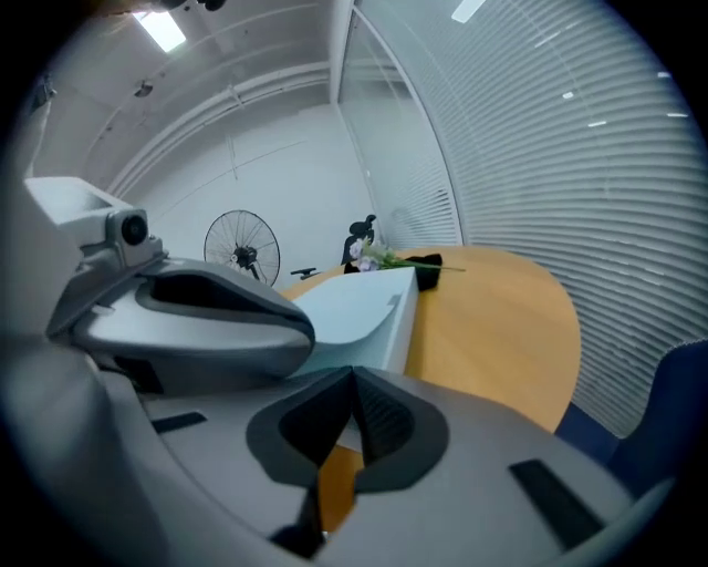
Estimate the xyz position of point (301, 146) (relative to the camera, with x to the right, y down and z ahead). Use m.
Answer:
(-0.632, -1.586, 1.553)

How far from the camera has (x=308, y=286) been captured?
753 millimetres

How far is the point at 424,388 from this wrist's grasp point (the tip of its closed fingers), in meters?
0.053

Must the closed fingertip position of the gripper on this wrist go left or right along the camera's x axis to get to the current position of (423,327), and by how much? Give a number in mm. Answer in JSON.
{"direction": "right", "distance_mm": 113}

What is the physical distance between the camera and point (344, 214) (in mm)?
1764

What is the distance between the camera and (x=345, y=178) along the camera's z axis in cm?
167.4

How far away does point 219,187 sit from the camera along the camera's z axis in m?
1.519

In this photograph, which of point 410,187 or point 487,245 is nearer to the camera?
point 487,245

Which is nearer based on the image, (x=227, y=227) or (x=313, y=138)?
(x=227, y=227)

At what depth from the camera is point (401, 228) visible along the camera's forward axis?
1.257 metres

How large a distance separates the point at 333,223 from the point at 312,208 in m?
0.287

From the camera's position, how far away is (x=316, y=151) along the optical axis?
5.189 feet

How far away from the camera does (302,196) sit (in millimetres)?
1682

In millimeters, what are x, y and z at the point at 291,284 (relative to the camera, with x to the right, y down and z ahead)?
(-764, 2, 1891)

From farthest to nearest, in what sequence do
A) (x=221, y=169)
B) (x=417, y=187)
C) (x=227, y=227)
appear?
1. (x=221, y=169)
2. (x=227, y=227)
3. (x=417, y=187)

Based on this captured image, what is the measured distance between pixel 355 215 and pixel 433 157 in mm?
1223

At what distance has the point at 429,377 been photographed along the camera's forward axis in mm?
162

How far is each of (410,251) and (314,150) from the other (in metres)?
1.739

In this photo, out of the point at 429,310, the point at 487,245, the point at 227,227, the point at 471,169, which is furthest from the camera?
the point at 227,227

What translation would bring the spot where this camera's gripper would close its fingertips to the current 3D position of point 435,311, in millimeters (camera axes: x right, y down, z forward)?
(147, -4, 169)

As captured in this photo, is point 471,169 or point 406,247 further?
point 406,247

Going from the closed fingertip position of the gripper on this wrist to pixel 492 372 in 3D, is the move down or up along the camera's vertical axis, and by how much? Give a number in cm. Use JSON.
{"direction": "down", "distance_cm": 4.1}

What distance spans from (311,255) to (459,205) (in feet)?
5.125

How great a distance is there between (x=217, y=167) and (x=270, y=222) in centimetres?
108.4

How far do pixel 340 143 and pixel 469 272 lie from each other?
2051 millimetres

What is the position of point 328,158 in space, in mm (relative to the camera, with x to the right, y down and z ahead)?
(-318, -1414, 1612)

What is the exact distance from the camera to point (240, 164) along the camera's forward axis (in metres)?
1.500
